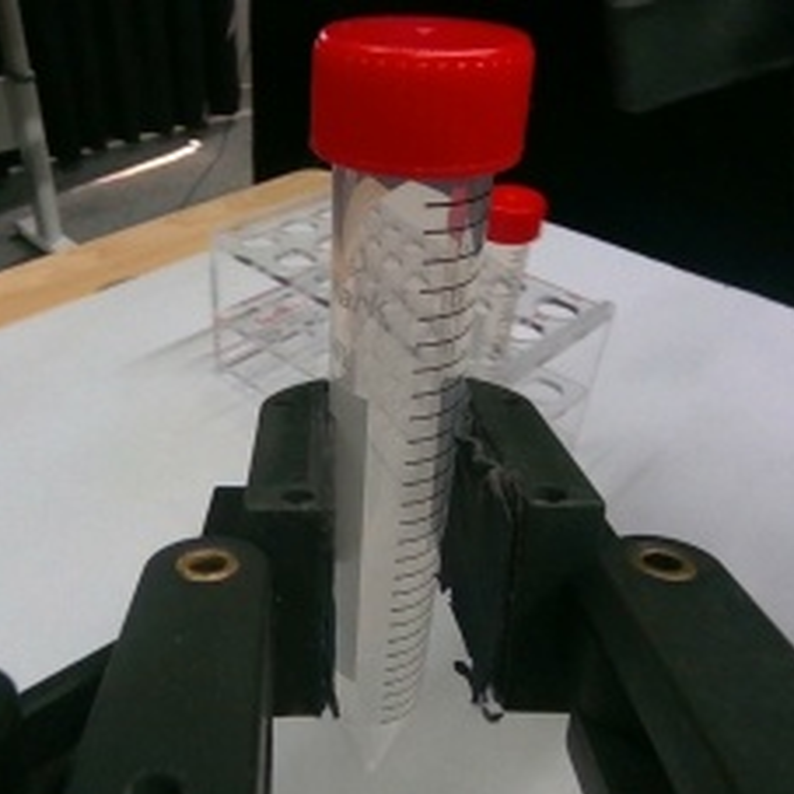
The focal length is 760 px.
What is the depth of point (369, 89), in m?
0.061
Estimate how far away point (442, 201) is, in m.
0.066
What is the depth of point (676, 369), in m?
0.390
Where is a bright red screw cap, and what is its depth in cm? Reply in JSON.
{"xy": [417, 78], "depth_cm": 5.9}
